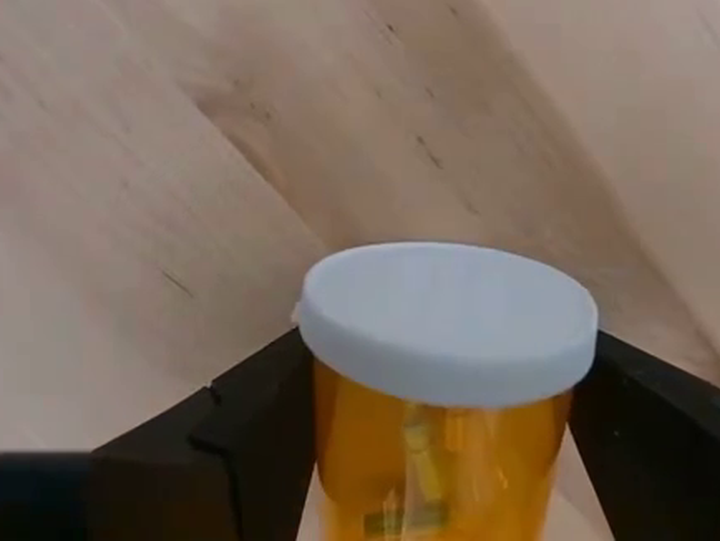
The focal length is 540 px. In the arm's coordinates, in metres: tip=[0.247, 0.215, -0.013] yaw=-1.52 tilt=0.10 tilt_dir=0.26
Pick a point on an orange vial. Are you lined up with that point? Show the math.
Orange vial: pixel (437, 435)
Going straight down, the gripper lands at: (449, 334)
Offset right in the picture ≈ -0.004 m
Offset up in the picture ≈ 0.001 m
Picture right, in the arm's axes = (cos(yaw), sin(yaw)) = (cos(-1.52), sin(-1.52)) = (0.051, -0.999)
Picture up, in the arm's axes = (-sin(yaw), cos(yaw)) = (0.999, 0.051)
Move = offset right × picture right + offset up × picture up = -0.004 × (0.051, -0.999) + 0.001 × (0.999, 0.051) = (0.001, 0.004) m
Goal = tip + move = (0.247, 0.215) + (0.001, 0.004) = (0.248, 0.219) m
Length of the move = √(0.001² + 0.004²) = 0.004 m
Lined up (within 0.02 m)? 0.004 < 0.02, so yes
